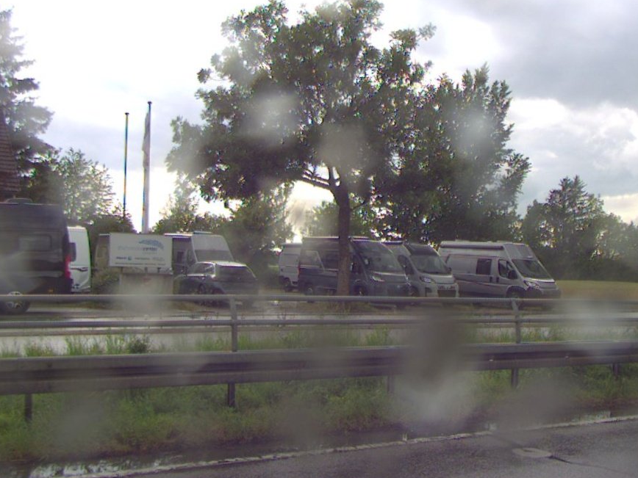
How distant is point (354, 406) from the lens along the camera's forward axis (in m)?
7.53

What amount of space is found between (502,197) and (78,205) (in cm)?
3673

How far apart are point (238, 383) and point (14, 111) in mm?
42146

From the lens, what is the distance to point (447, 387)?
891cm

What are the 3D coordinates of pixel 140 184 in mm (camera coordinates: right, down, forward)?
(-5881, -1708, 24130)

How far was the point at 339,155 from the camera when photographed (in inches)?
912

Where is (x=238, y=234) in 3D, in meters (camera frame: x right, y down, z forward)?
(-7.05, -0.31, 63.59)

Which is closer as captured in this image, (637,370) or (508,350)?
(508,350)

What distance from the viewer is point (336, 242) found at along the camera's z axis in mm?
24128

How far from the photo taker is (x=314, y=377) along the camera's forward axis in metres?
9.07

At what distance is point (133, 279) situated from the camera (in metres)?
22.5

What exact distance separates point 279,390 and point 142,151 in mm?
17337

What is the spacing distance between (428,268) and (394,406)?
21421 mm

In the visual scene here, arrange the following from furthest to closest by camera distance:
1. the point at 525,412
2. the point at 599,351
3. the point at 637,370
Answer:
the point at 637,370 > the point at 599,351 > the point at 525,412

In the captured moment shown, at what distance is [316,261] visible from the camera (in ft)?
93.6

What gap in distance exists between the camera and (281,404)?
25.3 feet

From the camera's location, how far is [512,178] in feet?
137

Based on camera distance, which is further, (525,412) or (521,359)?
(521,359)

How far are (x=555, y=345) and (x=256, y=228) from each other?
179 ft

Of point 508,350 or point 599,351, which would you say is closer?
point 508,350

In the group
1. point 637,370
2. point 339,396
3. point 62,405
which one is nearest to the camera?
point 62,405

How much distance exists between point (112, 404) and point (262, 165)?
1553cm

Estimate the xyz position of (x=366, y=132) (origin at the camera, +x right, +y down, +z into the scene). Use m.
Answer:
(1.44, -3.05, 21.94)
